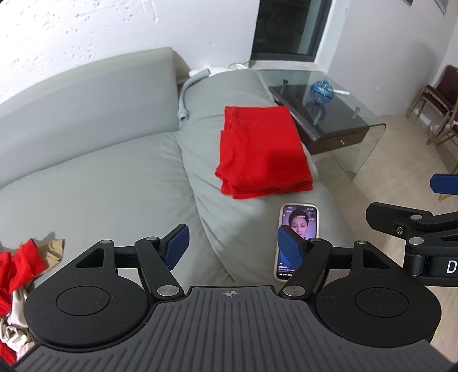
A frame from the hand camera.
Operator: The grey sofa cushion @ [124, 193] would end up on which side, right or left, if the picture were turned through 360°?
Robot: left
Operator: Which way should I slide the crop box to centre the grey sofa cushion @ [124, 193], right or left?
Robot: left
